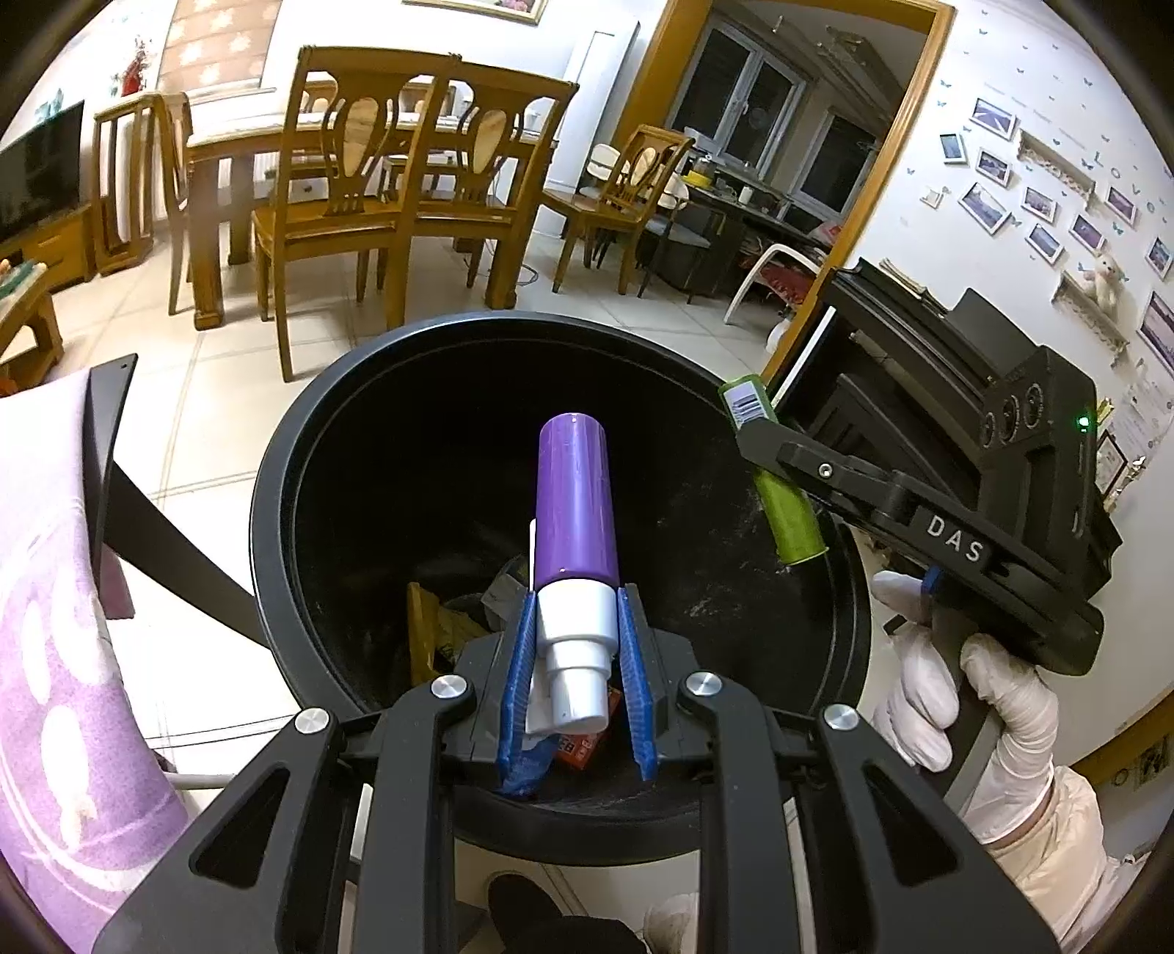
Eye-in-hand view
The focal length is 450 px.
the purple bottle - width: 2.3cm
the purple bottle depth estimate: 14.0cm
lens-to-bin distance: 14.0cm
